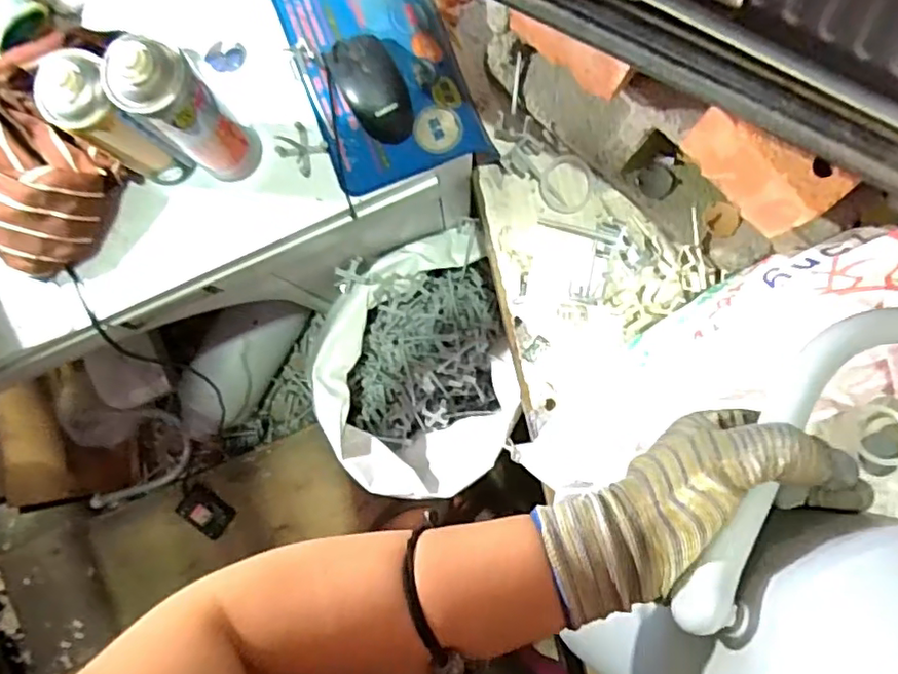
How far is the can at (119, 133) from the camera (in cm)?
57.0
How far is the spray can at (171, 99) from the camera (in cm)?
56.0
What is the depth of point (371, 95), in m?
0.617
